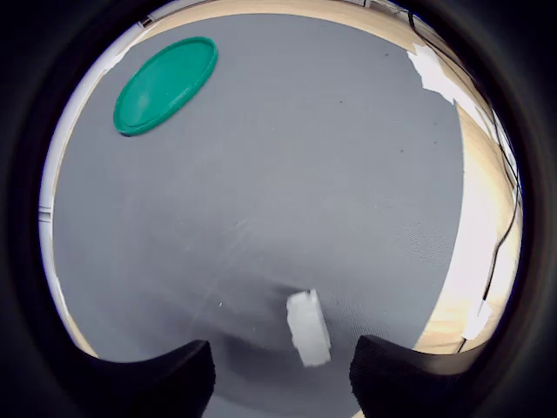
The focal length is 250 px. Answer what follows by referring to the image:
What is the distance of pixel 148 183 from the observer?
10.6cm

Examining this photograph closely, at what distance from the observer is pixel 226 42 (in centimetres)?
11.2

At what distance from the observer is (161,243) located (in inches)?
4.03

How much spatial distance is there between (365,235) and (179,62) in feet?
0.49

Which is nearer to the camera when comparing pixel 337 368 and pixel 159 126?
pixel 337 368

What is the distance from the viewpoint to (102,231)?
0.11 m

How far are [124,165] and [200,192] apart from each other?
0.06 meters

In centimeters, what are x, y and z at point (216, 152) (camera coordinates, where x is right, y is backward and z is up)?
(-2.9, -10.4, 2.8)

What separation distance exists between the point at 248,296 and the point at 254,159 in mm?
57

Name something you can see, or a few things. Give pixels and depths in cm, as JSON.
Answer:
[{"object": "green lid", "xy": [164, 84], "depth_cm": 10.9}, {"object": "terminal", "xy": [307, 327], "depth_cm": 7.5}]

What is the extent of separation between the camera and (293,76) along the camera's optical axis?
104 millimetres

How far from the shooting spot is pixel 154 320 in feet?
0.33

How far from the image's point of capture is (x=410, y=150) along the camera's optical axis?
3.75 inches

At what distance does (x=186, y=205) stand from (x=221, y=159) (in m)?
0.03

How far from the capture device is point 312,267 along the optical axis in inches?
3.74

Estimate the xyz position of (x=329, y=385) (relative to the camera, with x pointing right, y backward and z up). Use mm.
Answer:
(24, -88, -85)
